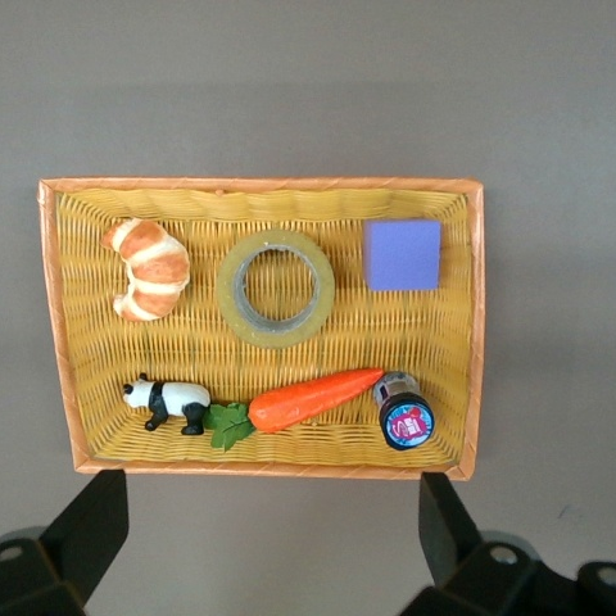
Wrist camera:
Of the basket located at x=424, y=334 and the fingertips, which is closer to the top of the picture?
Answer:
the basket located at x=424, y=334
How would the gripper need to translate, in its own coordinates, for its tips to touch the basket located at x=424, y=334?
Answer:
right by 5.2 inches / up by 0.4 inches / forward by 13.7 inches
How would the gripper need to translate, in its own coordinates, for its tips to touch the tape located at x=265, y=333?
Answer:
left by 1.1 inches / up by 0.7 inches / forward by 12.1 inches
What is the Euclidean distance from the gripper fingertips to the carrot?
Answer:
about 13.3 inches
